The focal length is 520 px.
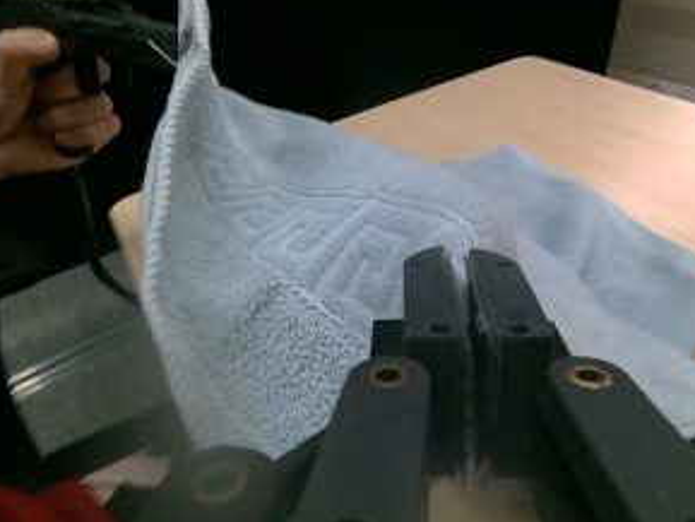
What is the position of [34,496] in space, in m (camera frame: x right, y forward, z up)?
(-0.230, 0.417, -0.175)

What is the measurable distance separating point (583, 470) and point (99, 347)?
1596 mm

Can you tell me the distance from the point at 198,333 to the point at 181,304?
11 millimetres

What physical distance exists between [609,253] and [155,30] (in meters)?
0.339

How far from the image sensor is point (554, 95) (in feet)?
2.047

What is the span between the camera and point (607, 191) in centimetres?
44.7

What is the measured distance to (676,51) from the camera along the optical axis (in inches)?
58.71

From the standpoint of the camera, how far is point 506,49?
1.383 metres

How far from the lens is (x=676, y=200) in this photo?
1.365ft

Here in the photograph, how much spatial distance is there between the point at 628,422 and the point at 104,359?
1553mm

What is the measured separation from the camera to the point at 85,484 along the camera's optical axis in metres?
0.425

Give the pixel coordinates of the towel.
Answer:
(287, 261)

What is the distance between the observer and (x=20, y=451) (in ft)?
1.847

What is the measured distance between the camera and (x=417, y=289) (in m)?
0.093

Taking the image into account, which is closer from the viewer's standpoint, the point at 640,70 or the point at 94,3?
the point at 94,3

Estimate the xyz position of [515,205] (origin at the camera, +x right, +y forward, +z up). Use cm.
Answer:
(14.8, 44.4, 4.9)

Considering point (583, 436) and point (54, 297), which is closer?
point (583, 436)

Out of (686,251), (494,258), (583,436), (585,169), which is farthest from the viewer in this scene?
(585,169)
